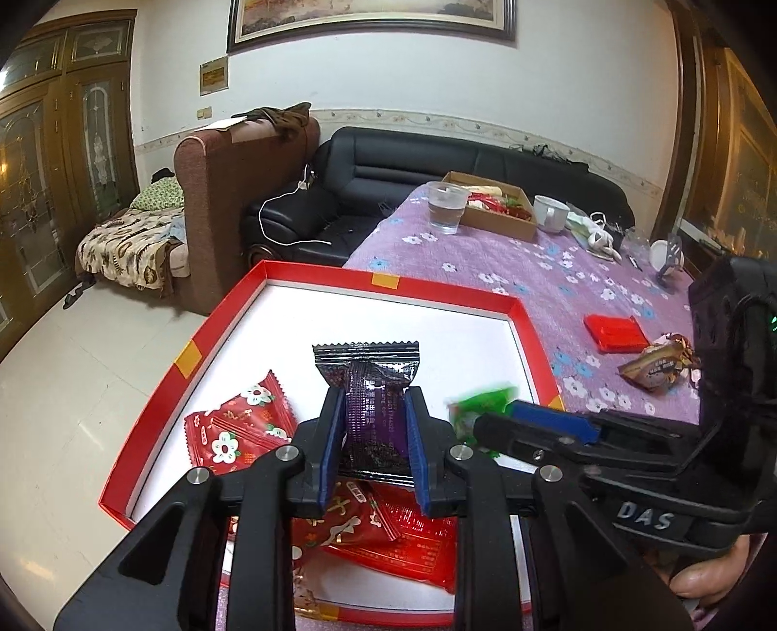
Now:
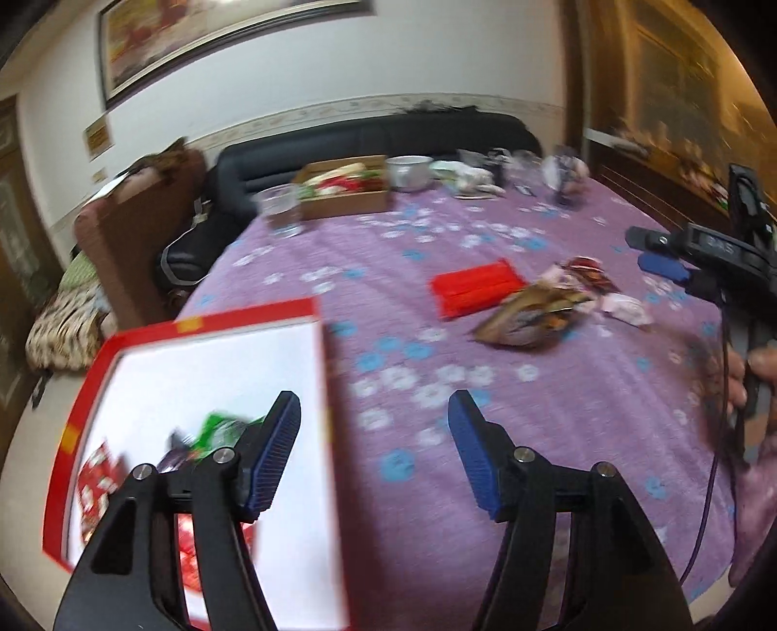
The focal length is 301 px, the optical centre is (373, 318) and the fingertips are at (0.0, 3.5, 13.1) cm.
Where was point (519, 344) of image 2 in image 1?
[647, 386]
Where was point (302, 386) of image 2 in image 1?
[508, 374]
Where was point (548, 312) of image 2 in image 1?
[673, 367]
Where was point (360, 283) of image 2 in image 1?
[529, 299]
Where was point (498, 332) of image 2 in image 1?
[639, 372]
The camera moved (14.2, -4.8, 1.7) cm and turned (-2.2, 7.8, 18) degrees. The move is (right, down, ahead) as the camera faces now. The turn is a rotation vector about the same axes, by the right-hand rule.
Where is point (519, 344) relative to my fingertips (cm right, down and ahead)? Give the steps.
Same point in image 1: (647, 386)
Lens distortion: too large to triangulate
Depth by eye ~ 23.0 cm
Right of the camera ~ 12.2 cm
Down from the camera ~ 2.2 cm
Offset = (right, down, depth) - fingertips = (12.2, 2.2, 23.0) - (0.0, 3.5, 13.1) = (12.2, -1.3, 9.9) cm
Between the fingers? no
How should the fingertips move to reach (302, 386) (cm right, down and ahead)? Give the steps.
Same point in image 1: (508, 374)
Lens distortion: too large to triangulate
Depth by eye ~ 22.5 cm
Right of the camera ~ -5.5 cm
Down from the camera ~ 5.3 cm
Offset = (right, down, depth) - fingertips = (-5.5, 5.3, 22.5) - (0.0, 3.5, 13.1) = (-5.5, 1.8, 9.4) cm
Between the fingers? no
